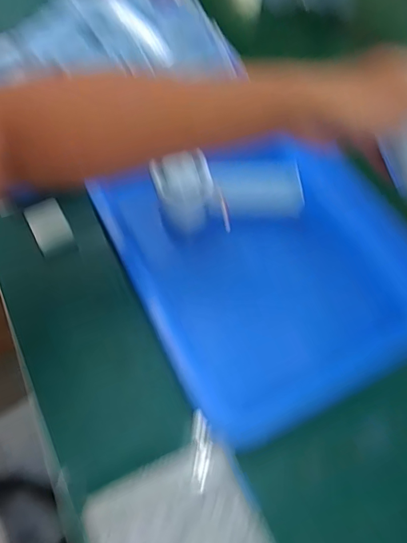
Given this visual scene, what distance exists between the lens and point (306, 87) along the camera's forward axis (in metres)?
0.291

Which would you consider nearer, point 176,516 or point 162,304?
point 176,516

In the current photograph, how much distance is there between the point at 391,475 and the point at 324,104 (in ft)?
1.022

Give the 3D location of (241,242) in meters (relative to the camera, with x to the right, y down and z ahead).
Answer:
(0.043, -0.033, 0.475)

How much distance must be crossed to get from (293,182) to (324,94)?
0.153 metres

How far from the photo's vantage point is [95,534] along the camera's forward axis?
13.29 inches

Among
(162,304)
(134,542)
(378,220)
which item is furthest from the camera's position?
(162,304)

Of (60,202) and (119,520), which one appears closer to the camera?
(119,520)

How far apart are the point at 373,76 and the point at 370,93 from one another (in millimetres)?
11

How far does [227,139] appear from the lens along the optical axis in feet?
1.091

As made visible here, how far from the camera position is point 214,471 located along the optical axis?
13.94 inches

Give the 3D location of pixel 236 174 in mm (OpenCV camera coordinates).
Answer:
(35, -103, 445)

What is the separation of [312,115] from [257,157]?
0.132 metres

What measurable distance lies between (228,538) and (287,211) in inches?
12.27

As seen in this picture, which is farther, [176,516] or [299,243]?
[299,243]

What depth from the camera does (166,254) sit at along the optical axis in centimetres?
47.8

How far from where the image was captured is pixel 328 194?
17.26 inches

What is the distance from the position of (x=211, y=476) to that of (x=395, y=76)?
0.337 m

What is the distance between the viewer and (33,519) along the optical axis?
1.452ft

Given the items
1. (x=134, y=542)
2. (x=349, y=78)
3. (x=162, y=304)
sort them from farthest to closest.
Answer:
1. (x=162, y=304)
2. (x=134, y=542)
3. (x=349, y=78)

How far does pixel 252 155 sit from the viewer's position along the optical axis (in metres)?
0.434

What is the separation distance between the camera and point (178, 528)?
1.103 ft

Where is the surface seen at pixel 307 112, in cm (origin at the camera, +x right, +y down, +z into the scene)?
(7.5, -11.5, 30.4)
